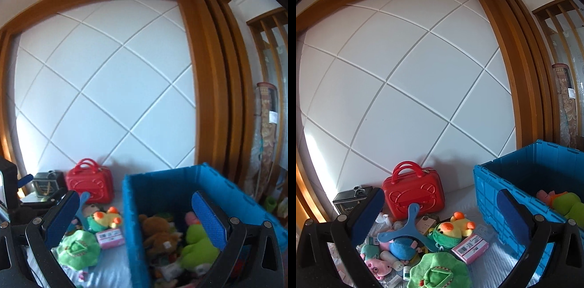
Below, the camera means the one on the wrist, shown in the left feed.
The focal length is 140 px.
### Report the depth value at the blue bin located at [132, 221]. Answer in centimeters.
31.5 cm

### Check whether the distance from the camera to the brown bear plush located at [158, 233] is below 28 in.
Yes

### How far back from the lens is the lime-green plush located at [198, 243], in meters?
0.321 m

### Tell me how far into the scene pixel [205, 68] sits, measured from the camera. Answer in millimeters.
705 mm

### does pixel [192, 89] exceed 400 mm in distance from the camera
Yes

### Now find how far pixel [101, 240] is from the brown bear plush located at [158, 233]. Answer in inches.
10.9 in

